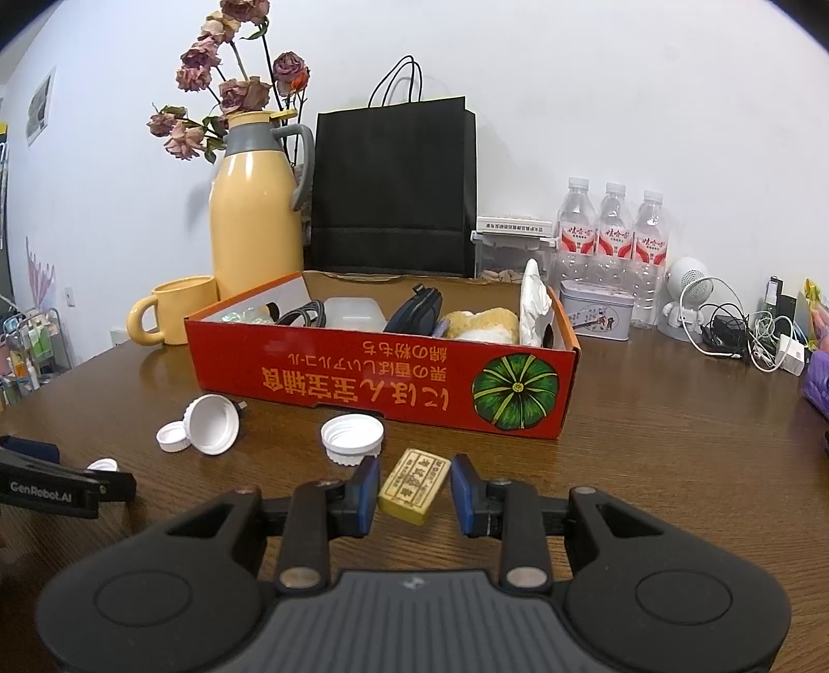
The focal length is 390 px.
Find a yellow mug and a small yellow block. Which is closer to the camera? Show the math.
Yellow mug: pixel (180, 297), depth ~ 42.8 cm
Small yellow block: pixel (415, 480), depth ~ 13.9 cm
Compare the depths: 13.9 < 42.8
Closer: small yellow block
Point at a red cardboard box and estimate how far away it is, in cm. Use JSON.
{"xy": [499, 389], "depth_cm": 25.9}
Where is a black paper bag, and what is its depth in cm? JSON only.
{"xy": [395, 180], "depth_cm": 52.2}
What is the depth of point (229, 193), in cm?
43.8
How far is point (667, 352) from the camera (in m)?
0.46
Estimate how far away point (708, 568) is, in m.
0.05
